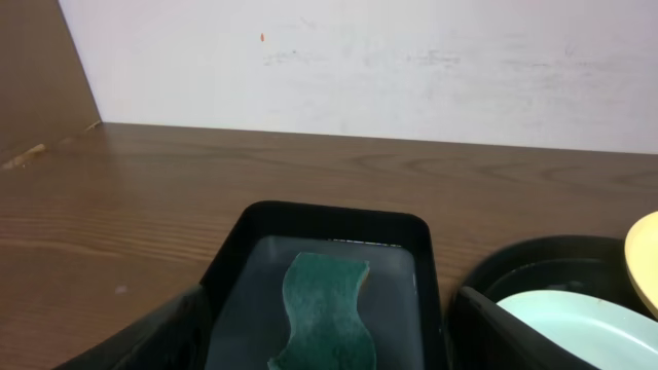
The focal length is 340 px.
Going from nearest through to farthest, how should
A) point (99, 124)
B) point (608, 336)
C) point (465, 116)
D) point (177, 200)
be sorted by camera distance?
point (608, 336)
point (177, 200)
point (465, 116)
point (99, 124)

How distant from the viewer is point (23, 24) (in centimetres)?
51.3

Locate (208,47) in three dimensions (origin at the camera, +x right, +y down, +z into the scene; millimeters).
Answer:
(-208, -233, 562)

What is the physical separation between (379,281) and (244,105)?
42.6cm

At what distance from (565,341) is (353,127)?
0.436 metres

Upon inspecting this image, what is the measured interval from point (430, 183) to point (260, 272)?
0.271 m

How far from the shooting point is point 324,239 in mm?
366

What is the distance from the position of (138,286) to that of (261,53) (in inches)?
15.80

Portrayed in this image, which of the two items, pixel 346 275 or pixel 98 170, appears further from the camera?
pixel 98 170

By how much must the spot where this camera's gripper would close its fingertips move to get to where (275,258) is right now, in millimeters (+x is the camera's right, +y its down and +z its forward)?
(-57, 41, 247)

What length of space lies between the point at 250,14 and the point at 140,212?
341 mm

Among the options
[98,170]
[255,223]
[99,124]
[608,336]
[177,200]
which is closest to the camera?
[608,336]

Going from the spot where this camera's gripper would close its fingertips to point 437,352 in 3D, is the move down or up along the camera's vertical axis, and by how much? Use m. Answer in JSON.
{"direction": "down", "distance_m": 0.086}

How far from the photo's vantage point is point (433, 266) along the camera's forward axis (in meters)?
0.287

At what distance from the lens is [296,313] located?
0.254 metres

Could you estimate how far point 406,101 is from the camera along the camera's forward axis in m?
0.565

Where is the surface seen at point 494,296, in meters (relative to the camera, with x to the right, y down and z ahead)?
(0.145, 0.099, 0.296)

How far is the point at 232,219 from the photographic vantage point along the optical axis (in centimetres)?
40.1

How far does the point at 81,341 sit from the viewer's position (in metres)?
0.263

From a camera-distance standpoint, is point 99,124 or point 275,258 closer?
point 275,258

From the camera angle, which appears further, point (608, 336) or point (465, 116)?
point (465, 116)

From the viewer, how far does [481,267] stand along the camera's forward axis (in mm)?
315

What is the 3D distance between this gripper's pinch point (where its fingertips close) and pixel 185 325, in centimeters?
3.7

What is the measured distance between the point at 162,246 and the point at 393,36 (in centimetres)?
43.5

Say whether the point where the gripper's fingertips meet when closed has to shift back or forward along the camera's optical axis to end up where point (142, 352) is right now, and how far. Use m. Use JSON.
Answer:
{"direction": "back", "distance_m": 0.033}

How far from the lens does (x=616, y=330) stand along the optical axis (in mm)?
261

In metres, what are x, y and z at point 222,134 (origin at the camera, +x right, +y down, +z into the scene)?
(-0.203, -0.096, 0.623)
